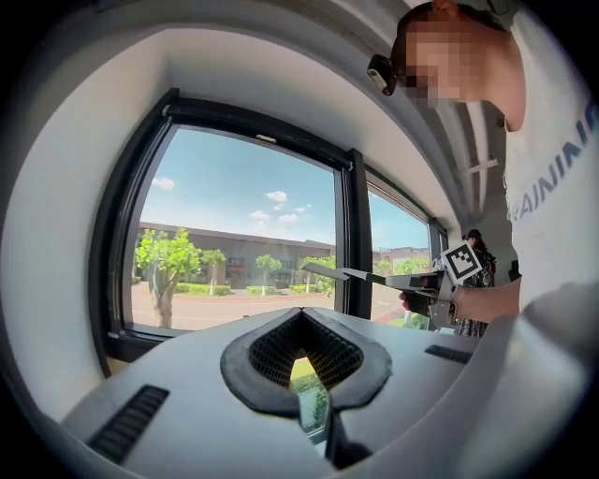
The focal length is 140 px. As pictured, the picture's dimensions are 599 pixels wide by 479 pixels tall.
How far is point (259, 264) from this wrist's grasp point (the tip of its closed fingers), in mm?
407

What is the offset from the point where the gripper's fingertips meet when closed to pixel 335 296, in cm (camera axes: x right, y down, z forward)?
(15.1, 20.7, 49.0)

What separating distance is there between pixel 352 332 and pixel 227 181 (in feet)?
1.828

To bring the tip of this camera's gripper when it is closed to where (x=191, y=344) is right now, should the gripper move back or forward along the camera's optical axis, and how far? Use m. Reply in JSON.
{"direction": "back", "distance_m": 0.060}

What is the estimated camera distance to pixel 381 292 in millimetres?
777

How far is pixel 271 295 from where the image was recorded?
19.21 inches

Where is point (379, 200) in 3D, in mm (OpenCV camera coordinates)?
(558, -266, 903)

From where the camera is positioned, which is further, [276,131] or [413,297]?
[276,131]

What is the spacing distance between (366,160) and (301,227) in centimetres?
61.2

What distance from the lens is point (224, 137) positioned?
0.466 m

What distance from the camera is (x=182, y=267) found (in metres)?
0.363

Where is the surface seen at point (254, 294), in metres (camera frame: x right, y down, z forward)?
(-0.159, 0.194, 0.460)

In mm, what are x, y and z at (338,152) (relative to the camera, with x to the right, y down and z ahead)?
(201, -450, 665)

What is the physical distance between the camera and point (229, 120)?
388 mm

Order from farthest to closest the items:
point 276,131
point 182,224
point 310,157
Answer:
point 310,157, point 276,131, point 182,224

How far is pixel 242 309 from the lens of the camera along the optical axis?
43.3cm

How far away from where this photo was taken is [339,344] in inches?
2.59

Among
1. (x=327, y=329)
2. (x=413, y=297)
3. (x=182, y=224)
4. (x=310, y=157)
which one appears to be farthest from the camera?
(x=310, y=157)

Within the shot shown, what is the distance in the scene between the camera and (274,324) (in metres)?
0.079

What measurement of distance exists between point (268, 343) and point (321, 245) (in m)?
0.561

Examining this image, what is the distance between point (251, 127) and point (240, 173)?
17.9cm

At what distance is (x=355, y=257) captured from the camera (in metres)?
0.587

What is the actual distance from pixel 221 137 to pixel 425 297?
2.732 feet

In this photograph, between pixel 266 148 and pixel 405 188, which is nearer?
pixel 266 148

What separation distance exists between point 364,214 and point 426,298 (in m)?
0.451

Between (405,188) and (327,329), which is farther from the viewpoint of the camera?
(405,188)

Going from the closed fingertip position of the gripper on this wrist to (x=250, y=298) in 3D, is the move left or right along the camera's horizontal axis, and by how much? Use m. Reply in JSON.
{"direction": "left", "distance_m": 0.179}
